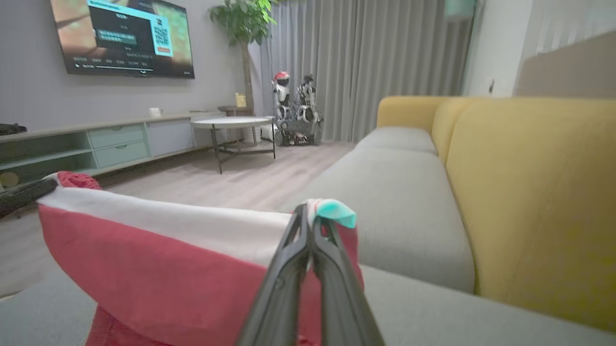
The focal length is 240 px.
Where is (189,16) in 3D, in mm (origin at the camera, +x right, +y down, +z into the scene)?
(-1345, -1999, 2616)

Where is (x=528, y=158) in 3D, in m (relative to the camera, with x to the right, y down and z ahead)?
(0.420, -0.065, 0.439)

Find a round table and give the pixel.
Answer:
[230,122]

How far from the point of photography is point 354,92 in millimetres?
3552

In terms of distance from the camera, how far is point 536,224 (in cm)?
40.4

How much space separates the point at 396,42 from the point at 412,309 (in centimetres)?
369.8

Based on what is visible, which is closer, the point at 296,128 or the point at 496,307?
the point at 496,307

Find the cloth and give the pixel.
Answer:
[159,260]

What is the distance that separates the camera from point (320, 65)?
11.835 ft

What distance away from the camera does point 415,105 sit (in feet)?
8.254

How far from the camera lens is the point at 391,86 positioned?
10.951 feet

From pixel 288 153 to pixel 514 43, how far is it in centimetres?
224.3

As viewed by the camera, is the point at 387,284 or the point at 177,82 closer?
the point at 387,284

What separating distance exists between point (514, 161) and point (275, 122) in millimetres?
3439

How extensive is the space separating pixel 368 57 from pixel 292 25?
1.302m

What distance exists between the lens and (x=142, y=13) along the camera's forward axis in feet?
6.860

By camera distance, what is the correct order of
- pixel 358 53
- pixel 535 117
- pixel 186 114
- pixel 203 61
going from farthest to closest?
pixel 358 53 → pixel 203 61 → pixel 186 114 → pixel 535 117

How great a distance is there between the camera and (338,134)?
3.843m

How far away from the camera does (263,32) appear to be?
307.7cm
